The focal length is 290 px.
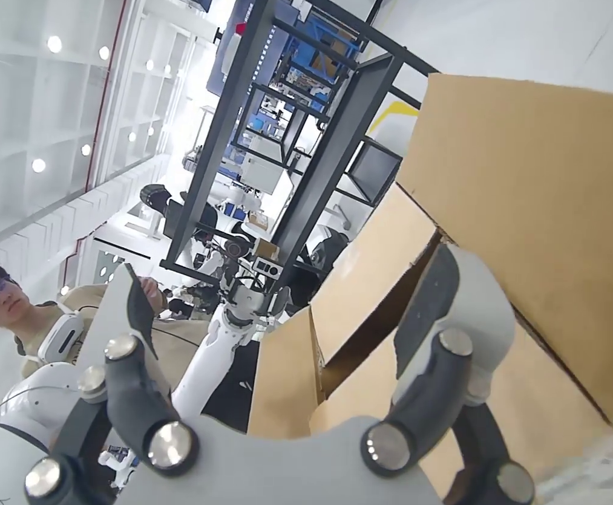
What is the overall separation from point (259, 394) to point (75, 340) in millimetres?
728

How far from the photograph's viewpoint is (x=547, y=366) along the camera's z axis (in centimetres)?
15.4

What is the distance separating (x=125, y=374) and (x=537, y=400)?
18.9 centimetres

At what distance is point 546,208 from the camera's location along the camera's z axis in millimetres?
159

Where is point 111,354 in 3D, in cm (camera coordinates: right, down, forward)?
(-5.0, 2.7, 7.4)

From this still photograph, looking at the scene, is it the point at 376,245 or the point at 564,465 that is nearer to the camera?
the point at 564,465

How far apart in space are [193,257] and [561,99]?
2.009 metres

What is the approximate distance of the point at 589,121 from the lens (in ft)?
0.454

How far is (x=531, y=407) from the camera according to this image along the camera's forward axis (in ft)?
0.508

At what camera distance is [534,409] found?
153mm

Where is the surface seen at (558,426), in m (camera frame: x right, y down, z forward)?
(0.121, 0.084, 0.141)

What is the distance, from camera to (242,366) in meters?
1.043

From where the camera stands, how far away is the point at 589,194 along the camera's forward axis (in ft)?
0.452

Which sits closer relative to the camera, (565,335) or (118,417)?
(118,417)

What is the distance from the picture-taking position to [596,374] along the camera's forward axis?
0.130 meters

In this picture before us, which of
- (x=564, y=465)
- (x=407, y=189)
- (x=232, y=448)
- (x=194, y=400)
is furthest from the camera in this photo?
(x=194, y=400)

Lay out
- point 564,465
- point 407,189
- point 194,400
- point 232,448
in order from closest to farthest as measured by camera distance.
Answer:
1. point 232,448
2. point 564,465
3. point 407,189
4. point 194,400

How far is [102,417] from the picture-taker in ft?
0.244

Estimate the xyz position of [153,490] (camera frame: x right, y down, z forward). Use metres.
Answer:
(-0.027, 0.043, 0.052)

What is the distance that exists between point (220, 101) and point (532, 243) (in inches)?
28.58

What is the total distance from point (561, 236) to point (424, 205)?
0.136m

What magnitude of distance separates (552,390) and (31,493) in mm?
203

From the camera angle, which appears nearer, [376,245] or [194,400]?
[376,245]
